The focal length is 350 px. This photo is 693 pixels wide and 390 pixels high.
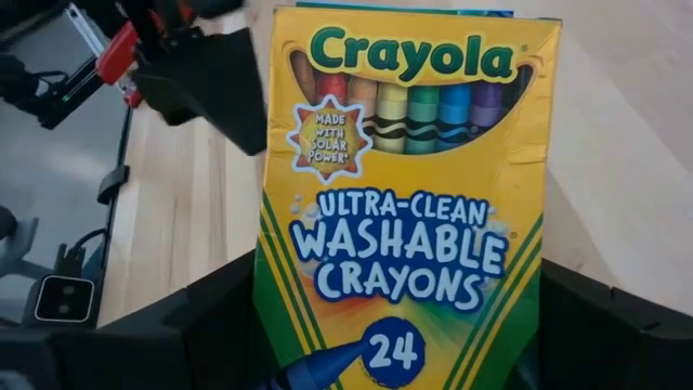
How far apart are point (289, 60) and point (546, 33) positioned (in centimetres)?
6.1

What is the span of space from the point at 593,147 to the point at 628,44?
0.203 ft

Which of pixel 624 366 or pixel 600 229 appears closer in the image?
pixel 624 366

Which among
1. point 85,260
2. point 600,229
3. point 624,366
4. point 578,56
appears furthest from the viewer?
point 85,260

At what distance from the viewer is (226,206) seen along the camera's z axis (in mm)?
310

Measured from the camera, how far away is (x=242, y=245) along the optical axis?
0.281 m

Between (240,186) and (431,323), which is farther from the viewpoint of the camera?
(240,186)

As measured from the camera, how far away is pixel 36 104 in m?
0.625

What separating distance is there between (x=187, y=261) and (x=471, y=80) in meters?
0.296

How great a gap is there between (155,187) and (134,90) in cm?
19.5

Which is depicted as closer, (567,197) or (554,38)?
(554,38)

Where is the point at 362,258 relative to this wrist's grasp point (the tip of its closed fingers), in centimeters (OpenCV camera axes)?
(-0.7, -0.4, -2.7)

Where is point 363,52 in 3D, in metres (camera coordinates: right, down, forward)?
(0.004, -0.035, 0.085)

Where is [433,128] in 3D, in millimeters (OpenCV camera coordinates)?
(20, -16, 82)

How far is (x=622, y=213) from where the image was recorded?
0.521 feet

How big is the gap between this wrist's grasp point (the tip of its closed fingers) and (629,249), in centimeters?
12.2

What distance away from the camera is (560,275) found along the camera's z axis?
0.081 m

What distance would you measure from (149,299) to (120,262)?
0.266 ft

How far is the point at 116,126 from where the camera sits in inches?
20.11

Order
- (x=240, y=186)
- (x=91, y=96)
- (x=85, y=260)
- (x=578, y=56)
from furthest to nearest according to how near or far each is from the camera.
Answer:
(x=91, y=96), (x=85, y=260), (x=240, y=186), (x=578, y=56)

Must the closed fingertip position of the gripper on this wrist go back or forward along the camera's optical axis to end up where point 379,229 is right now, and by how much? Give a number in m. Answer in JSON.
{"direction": "back", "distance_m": 0.027}

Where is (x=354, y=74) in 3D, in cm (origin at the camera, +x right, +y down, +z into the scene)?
(0.2, -3.0, 8.5)

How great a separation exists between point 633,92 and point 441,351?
0.179m

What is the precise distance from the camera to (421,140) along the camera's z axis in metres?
0.082

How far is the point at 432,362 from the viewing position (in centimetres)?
7.9

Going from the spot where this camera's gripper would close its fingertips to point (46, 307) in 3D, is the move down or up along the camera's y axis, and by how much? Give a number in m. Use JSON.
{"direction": "down", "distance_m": 0.083}

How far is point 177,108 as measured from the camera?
0.172 metres
